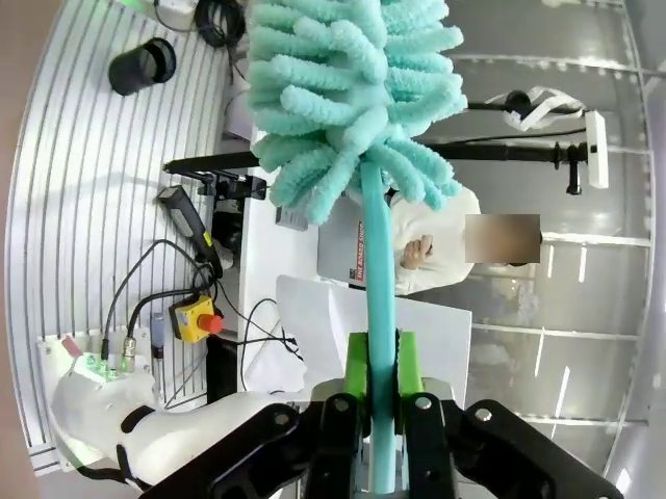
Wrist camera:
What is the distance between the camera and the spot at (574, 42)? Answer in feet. approx. 6.7 ft
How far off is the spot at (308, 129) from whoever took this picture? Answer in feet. approx. 0.4 ft
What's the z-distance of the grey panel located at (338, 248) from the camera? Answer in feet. approx. 3.5 ft
